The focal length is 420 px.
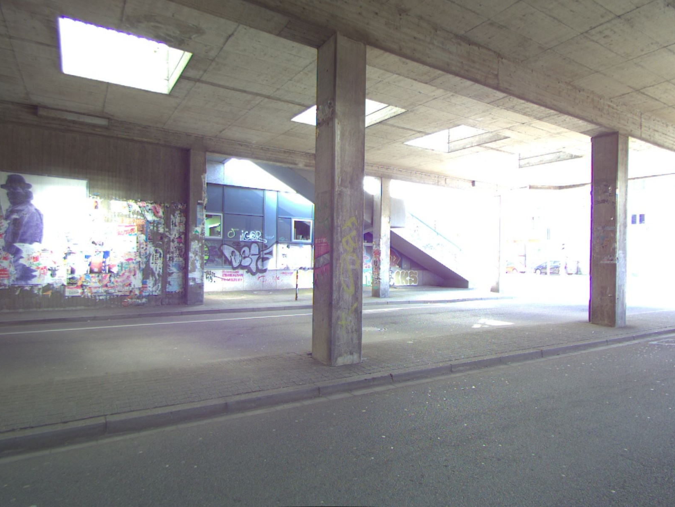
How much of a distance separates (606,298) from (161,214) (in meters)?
11.5

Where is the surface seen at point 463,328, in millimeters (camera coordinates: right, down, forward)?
(2358, 1357, 7799)

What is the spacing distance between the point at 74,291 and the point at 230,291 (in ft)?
18.6

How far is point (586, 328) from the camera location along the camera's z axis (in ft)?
26.8

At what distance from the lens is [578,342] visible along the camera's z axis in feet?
23.8

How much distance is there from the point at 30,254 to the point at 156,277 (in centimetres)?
301

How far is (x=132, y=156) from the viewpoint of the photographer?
11528 mm

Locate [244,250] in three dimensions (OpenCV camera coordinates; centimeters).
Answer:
(-377, -13, 1684)

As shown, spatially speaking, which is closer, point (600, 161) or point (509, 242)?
point (600, 161)

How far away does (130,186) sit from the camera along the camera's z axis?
37.8ft

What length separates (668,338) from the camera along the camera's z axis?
8009 mm

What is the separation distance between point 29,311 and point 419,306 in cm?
1034

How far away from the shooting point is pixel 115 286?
11320 millimetres

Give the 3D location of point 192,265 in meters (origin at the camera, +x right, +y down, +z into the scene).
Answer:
(-4.29, 0.34, 12.19)

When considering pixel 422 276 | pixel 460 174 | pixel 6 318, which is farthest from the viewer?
pixel 422 276

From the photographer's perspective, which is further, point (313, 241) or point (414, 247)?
point (414, 247)

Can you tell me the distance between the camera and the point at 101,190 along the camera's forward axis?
11.1 metres

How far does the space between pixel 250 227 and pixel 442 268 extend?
33.0ft

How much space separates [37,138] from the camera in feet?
34.0

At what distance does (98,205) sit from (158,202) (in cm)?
153

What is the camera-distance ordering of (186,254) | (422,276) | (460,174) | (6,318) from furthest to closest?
(422,276) → (460,174) → (186,254) → (6,318)

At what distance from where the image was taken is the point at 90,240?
10989 mm
